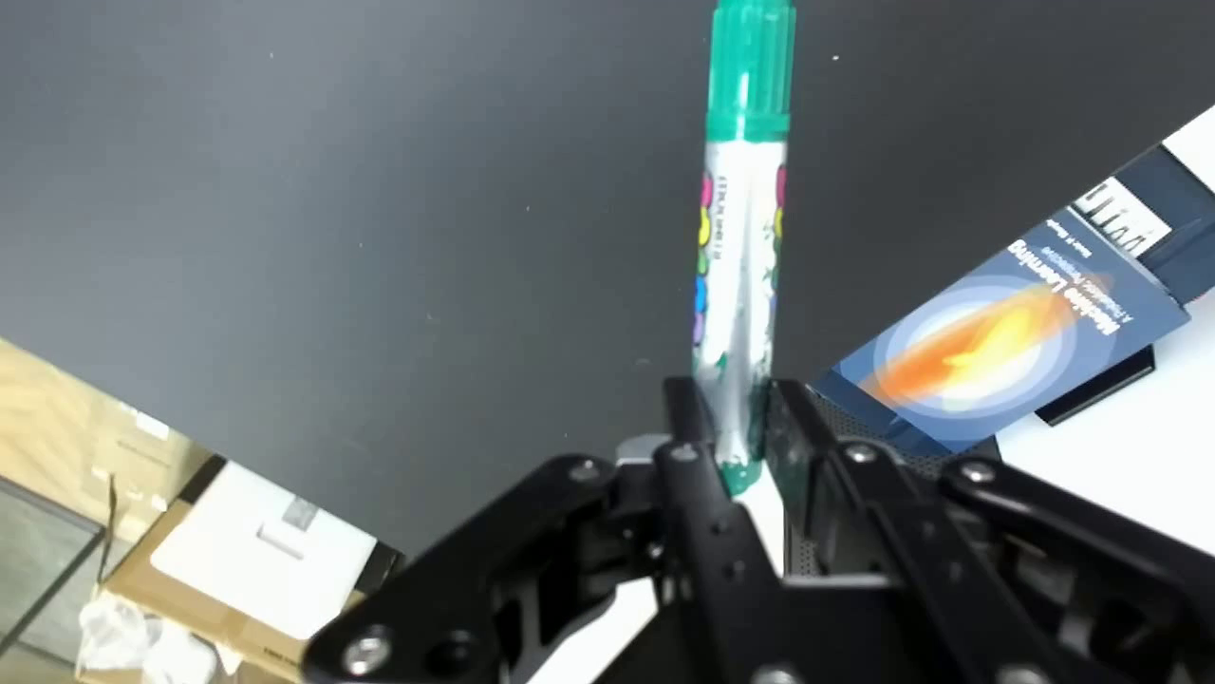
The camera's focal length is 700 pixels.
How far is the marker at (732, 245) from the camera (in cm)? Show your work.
Physical size: about 1.8 cm
Edges: (698, 243), (780, 248)
Apparent size = sqrt((780 - 698)^2 + (248 - 243)^2) = 82 px
Distance from the camera = focal length * physical size / apparent size = 700 * 1.8 / 82 = 15.4 cm
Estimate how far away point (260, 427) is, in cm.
55.5
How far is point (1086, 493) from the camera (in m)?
0.67
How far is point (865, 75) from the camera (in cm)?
29.9
